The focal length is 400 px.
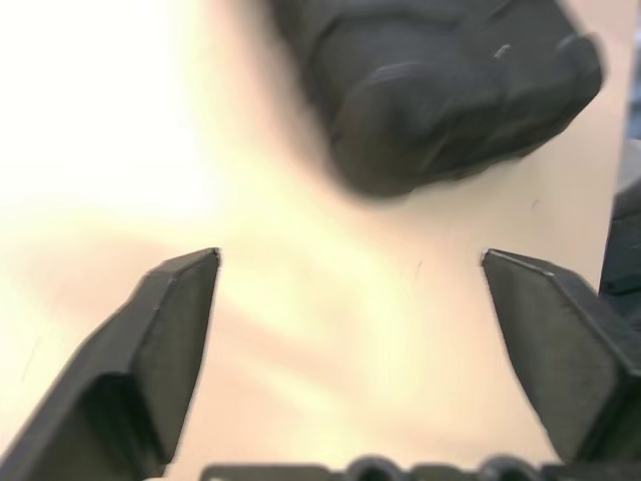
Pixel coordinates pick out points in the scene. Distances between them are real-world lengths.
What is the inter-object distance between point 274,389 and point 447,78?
0.135 meters

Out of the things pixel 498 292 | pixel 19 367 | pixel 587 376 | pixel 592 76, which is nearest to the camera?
pixel 587 376

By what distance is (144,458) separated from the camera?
6.6 centimetres

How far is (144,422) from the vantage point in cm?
6.3

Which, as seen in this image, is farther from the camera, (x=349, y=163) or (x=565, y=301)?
(x=349, y=163)

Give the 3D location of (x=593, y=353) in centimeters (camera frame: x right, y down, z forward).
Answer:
(4.5, 1.8, 6.3)

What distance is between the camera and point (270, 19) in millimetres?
202

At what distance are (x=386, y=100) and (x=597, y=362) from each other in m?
0.111

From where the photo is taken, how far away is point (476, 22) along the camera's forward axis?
168 millimetres

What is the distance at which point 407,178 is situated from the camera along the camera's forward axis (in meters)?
0.163

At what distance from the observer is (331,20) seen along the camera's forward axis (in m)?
0.156

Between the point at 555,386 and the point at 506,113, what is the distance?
12.3 centimetres

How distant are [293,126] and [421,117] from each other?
0.069m

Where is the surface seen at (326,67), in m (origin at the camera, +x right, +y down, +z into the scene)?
(0.002, -0.072, 0.161)

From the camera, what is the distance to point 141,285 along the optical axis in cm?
7.3

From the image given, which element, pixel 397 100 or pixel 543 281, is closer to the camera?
pixel 543 281

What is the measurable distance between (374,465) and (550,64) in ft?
0.595

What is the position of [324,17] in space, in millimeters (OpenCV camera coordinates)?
(2, -91, 158)

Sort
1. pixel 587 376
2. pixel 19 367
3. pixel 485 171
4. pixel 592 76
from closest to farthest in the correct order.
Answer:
pixel 587 376, pixel 19 367, pixel 592 76, pixel 485 171

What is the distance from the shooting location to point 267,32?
0.657 feet

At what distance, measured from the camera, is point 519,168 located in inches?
8.64

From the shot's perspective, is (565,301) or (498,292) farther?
(498,292)

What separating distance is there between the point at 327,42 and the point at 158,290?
0.130 metres
